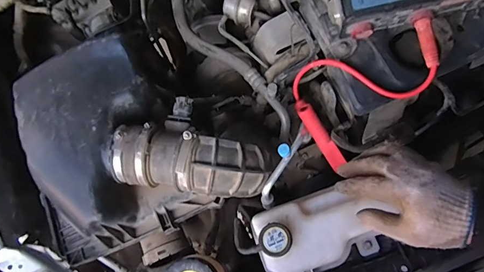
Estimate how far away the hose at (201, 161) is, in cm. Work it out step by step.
Edges: (111, 150), (271, 172)
Actual size ≈ 23.5 cm
Apparent size = √((271 - 111)² + (172 - 150)²) = 162 px
Focal length ≈ 370 px
Distance from the camera = focal length · actual size / apparent size = 370 · 23.5 / 162 = 53.7 cm
